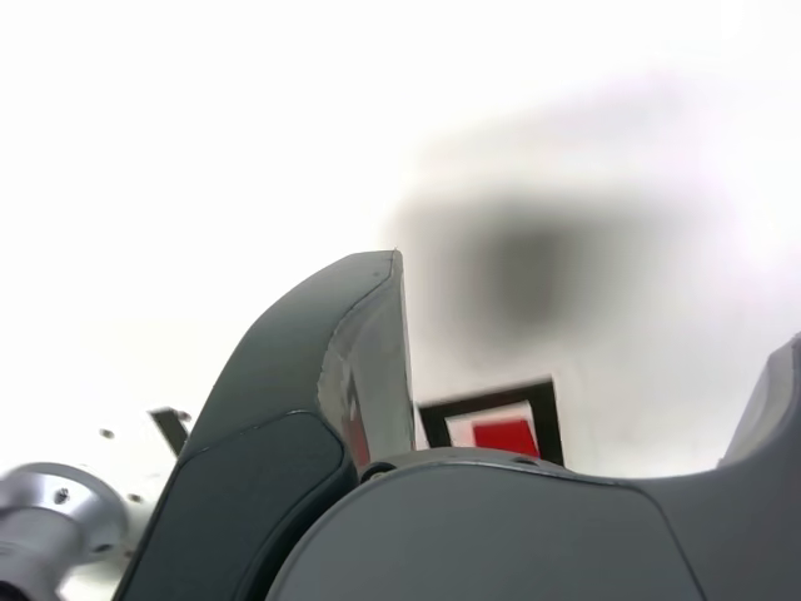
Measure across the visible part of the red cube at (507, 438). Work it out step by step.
Real size ≈ 4.3 cm
Edges: (474, 438), (532, 438)
Size in pixels = 532 - 474 = 58 px
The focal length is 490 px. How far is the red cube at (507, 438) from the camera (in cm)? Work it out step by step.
Depth = focal length * real size / size in pixels = 490 * 4.3 / 58 = 36.3 cm
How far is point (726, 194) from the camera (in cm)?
28.4
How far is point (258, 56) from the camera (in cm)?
25.5
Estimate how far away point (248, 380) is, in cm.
8.1
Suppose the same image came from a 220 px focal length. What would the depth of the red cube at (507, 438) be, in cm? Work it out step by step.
Depth = focal length * real size / size in pixels = 220 * 4.3 / 58 = 16.3 cm
